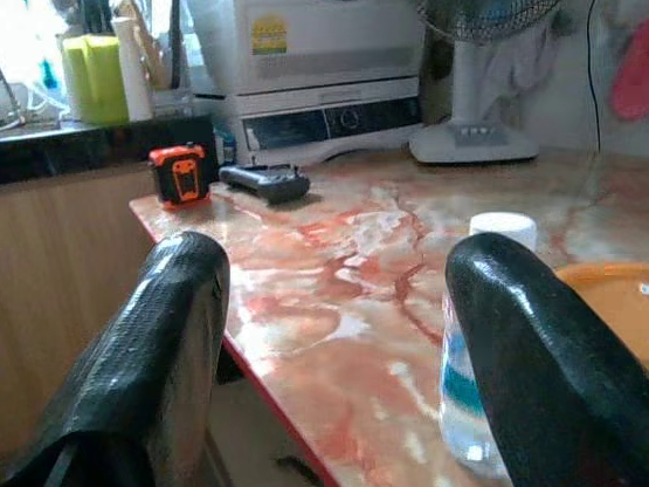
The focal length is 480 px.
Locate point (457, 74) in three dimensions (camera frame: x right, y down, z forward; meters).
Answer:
(0.263, -0.334, 0.938)

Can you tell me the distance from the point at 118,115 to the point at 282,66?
42.0 cm

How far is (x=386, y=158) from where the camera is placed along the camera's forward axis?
3.183ft

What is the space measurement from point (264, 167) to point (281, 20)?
15.74 inches

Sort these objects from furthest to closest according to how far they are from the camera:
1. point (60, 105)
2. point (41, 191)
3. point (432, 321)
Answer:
point (60, 105) → point (41, 191) → point (432, 321)

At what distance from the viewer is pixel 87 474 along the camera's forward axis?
0.071m

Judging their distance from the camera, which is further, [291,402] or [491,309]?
[291,402]

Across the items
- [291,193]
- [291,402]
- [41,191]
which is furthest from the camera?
[41,191]

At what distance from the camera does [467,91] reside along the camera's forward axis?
0.939m

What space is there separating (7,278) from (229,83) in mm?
664

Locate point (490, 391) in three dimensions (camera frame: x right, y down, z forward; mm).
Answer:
(30, 27, 86)

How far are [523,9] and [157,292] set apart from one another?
0.904m

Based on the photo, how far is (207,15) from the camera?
3.560 feet

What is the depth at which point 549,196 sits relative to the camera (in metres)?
0.669

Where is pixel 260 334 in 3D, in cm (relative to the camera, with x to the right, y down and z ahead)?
(-5.1, 7.2, 37.6)

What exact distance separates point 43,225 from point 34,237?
0.034m

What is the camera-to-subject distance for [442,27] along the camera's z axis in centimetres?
87.1

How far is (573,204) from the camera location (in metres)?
0.633

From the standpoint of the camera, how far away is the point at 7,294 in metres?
1.050

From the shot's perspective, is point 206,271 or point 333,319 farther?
point 333,319

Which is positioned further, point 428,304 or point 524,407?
point 428,304

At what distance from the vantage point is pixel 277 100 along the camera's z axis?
1.074 metres

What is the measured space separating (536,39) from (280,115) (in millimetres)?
574
